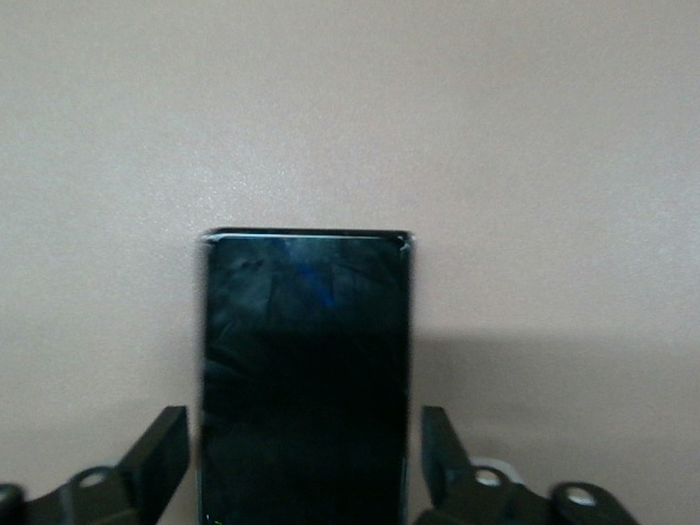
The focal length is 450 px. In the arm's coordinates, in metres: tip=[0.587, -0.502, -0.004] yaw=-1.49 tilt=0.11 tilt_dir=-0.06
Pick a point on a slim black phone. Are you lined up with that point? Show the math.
Slim black phone: at (303, 374)
Going straight down, the gripper lands at: (304, 421)
Offset right in the picture ≈ 0.002 m
Offset up in the picture ≈ 0.024 m
Picture right, in the arm's axes = (cos(yaw), sin(yaw)) = (cos(-1.49), sin(-1.49)) = (0.081, -0.997)
Picture up, in the arm's axes = (-sin(yaw), cos(yaw)) = (0.997, 0.081)
Move = offset right × picture right + offset up × picture up = 0.002 × (0.081, -0.997) + 0.024 × (0.997, 0.081) = (0.024, 0.000) m
Goal = tip + move = (0.587, -0.502) + (0.024, 0.000) = (0.611, -0.502) m
Distance to move = √(0.024² + 0.000²) = 0.024 m
Lined up (within 0.02 m)? 0.024 ≥ 0.02, so no
